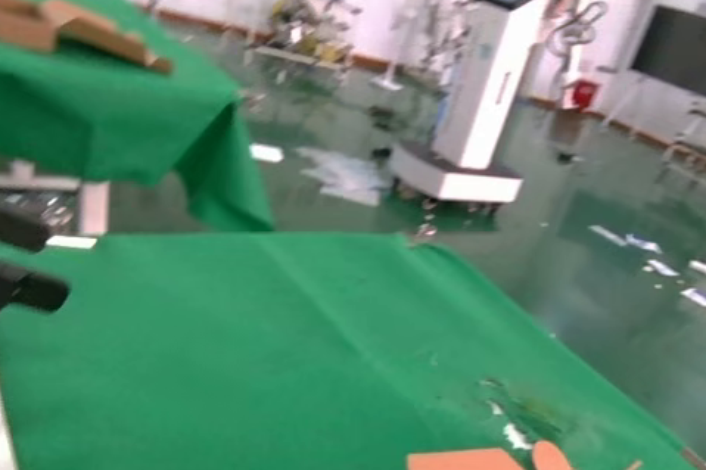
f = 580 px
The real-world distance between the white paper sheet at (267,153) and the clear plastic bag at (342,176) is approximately 421 mm.
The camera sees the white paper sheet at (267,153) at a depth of 3122 mm.
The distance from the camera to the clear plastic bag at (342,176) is 3151 mm.
